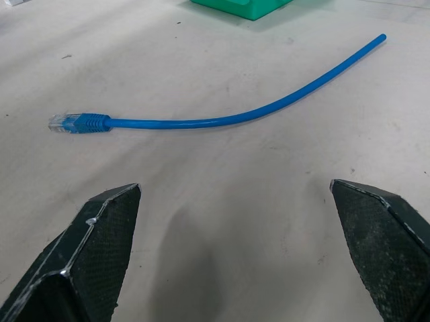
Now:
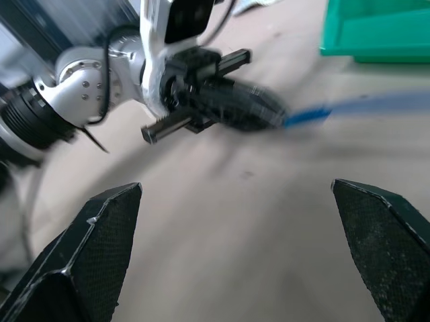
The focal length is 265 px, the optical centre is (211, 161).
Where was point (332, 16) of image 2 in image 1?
out of view
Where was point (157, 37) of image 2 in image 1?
out of view
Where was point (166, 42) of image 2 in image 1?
out of view
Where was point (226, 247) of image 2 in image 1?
[23, 110]
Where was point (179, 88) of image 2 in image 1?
out of view
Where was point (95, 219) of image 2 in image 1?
on the gripper
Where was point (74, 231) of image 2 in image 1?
on the gripper
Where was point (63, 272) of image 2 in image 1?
on the gripper
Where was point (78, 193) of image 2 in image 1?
out of view
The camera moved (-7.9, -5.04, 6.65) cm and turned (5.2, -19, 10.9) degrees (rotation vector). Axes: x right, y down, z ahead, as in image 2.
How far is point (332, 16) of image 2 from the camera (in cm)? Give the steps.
In image 1: out of view, so can't triangulate
Depth ≈ 20.8 cm
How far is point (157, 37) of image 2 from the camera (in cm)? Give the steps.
In image 1: out of view, so can't triangulate
Depth ≈ 19.0 cm
